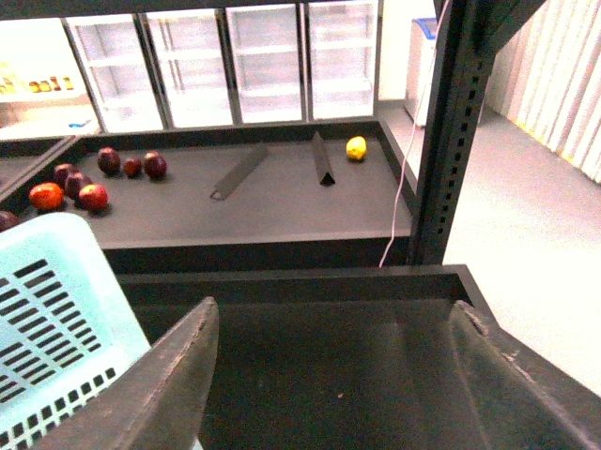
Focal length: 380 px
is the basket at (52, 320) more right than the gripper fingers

Nope.

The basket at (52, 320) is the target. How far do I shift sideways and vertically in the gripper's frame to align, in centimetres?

Left: 25.0 cm and down: 18.7 cm.

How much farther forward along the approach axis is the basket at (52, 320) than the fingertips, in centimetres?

19.1 cm.

